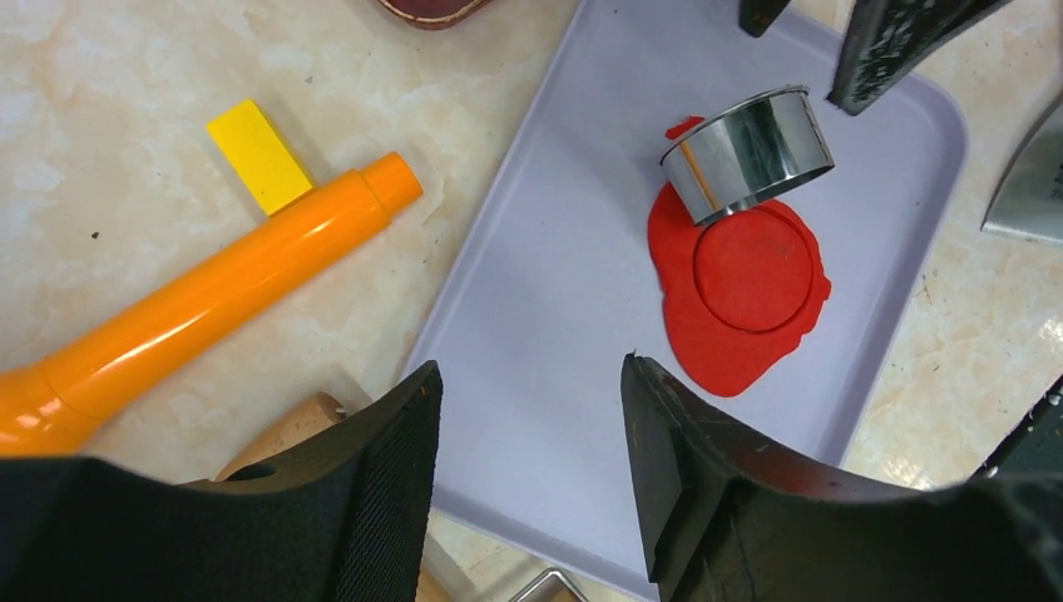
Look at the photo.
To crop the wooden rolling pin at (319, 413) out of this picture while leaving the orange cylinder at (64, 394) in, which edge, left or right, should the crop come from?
Right
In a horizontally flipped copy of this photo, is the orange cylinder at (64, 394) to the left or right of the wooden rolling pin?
Right
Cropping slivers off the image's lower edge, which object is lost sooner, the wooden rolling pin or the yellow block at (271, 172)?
The wooden rolling pin
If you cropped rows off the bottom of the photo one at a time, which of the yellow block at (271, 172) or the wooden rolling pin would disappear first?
The wooden rolling pin
